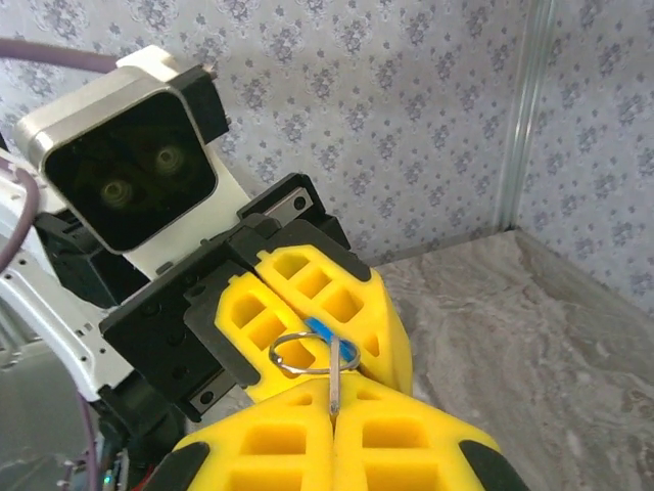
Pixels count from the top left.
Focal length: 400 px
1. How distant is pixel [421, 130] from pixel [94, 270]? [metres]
0.664
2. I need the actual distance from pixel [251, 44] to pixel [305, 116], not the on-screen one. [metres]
0.139
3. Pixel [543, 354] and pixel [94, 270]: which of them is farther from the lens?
pixel [543, 354]
